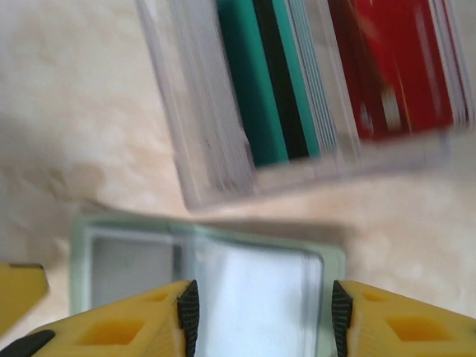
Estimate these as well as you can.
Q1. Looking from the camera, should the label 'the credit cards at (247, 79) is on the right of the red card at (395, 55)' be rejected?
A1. yes

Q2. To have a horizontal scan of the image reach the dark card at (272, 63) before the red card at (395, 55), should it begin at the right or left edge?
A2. left

